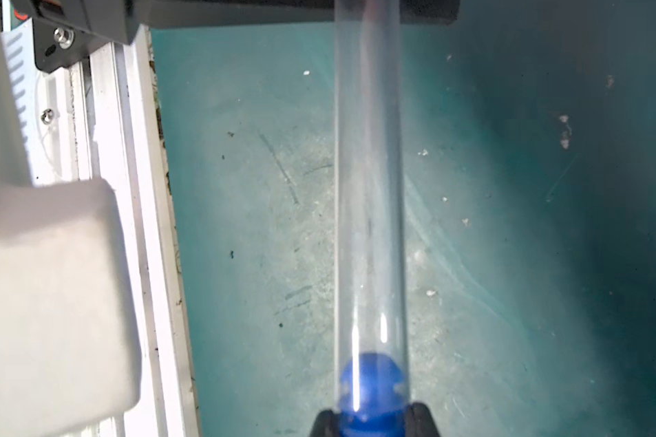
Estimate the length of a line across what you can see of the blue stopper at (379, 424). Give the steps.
True size ≈ 1.2 cm
Opposite edges: (340, 424), (403, 424)
Size in the image = 403 - 340 = 63 px
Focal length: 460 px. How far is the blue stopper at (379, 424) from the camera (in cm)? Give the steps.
Distance from the camera = focal length * true size / size in the image = 460 * 1.2 / 63 = 8.8 cm
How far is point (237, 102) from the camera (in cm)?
25.2
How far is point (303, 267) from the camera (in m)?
0.220
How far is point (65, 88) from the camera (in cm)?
30.8
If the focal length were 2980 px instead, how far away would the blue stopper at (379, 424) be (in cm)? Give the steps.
Distance from the camera = focal length * true size / size in the image = 2980 * 1.2 / 63 = 56.8 cm
